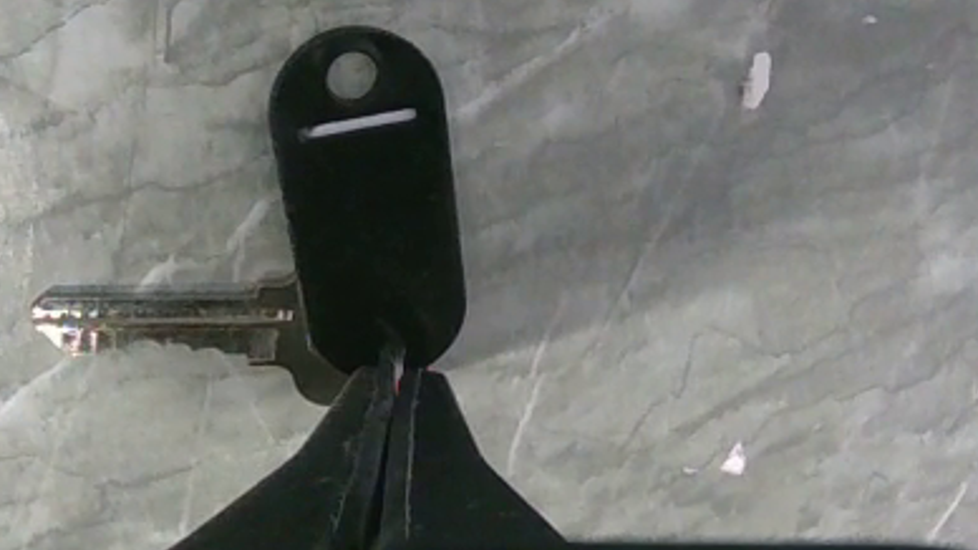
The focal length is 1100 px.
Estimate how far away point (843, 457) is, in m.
0.190
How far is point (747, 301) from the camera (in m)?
0.168
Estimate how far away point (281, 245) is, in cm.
14.4
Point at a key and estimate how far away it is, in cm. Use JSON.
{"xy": [235, 321], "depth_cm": 14.6}
